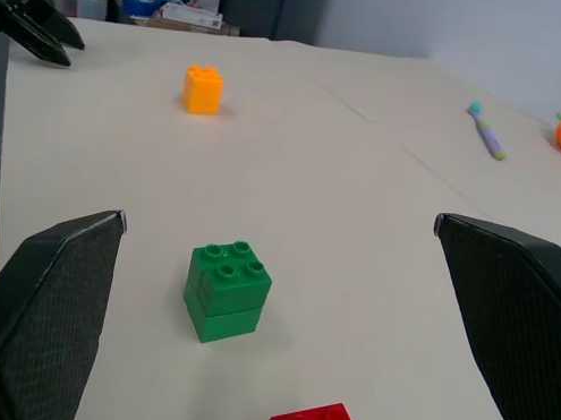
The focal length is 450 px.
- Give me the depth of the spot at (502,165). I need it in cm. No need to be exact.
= 54
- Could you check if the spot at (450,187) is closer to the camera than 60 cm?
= yes
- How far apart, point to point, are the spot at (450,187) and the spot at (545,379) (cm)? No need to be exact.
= 41
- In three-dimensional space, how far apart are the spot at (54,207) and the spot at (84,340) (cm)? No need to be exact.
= 22
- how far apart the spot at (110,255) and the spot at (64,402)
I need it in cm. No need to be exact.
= 3
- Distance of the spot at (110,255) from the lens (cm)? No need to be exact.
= 9
